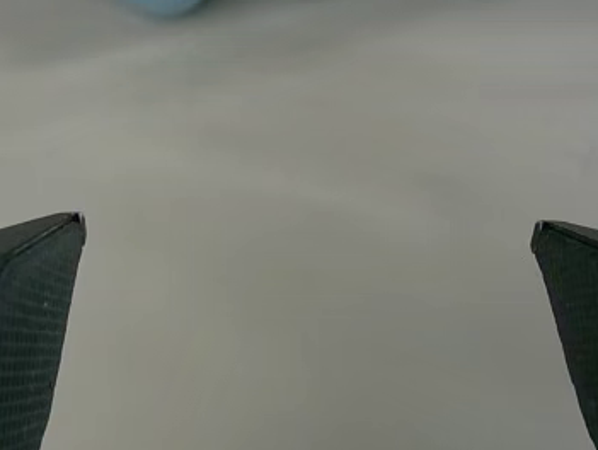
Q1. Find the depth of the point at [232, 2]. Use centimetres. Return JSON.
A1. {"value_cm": 24.2}

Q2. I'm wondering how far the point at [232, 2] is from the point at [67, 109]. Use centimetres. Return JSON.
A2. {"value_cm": 7.9}

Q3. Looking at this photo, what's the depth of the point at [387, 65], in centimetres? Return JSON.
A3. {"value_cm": 21.9}

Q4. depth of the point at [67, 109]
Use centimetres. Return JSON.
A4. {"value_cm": 19.7}

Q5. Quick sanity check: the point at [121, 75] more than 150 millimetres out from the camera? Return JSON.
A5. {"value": true}

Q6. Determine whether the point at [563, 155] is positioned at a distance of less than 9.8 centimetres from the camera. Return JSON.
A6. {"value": false}

